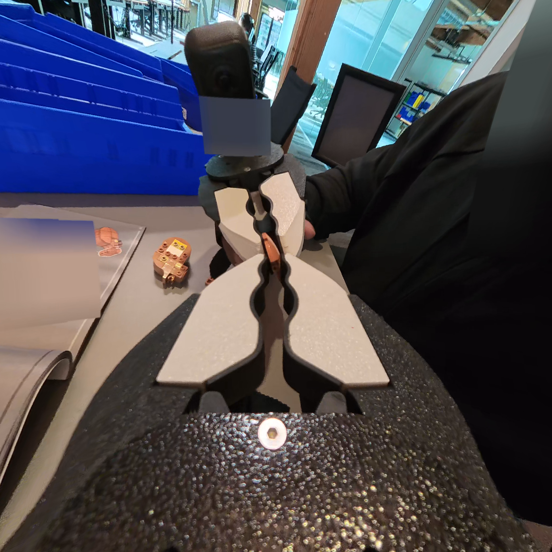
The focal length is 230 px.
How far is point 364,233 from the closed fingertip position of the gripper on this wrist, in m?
0.284

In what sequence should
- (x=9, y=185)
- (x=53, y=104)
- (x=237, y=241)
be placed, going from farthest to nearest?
(x=53, y=104)
(x=9, y=185)
(x=237, y=241)

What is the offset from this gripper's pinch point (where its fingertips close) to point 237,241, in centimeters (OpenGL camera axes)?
(-2.6, 1.3, -1.7)

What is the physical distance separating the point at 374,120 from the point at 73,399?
3.359 ft

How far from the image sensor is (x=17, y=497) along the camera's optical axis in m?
0.131

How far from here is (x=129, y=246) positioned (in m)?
0.275

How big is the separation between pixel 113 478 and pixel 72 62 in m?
0.545

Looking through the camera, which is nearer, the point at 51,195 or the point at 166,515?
the point at 166,515

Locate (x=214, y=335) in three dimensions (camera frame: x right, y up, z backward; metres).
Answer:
(-0.020, -0.020, -0.076)

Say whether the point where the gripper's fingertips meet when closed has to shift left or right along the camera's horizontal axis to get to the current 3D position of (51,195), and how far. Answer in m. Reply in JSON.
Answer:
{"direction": "left", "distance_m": 0.281}

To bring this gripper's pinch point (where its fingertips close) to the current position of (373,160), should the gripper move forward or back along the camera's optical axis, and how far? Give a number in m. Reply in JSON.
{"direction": "forward", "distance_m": 0.248}

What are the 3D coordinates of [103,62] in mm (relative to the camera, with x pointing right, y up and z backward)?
(-356, 441, -478)

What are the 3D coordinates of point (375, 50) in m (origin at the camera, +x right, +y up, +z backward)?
(1.499, 3.409, -3.505)

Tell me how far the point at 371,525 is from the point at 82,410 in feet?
0.681

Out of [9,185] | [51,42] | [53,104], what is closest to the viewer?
[9,185]

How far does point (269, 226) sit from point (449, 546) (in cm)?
21.0

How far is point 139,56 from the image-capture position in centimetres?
62.7

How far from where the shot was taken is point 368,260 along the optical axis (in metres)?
0.346

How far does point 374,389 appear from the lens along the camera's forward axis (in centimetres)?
6.2

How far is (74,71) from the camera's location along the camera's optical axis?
0.356 m

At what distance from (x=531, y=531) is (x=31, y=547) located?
464 mm

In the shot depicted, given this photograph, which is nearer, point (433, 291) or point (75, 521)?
point (75, 521)

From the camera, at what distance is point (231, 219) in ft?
0.556

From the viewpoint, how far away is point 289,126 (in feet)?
3.050

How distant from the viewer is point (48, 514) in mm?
41

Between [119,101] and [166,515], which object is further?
[119,101]

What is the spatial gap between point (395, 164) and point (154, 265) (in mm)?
338
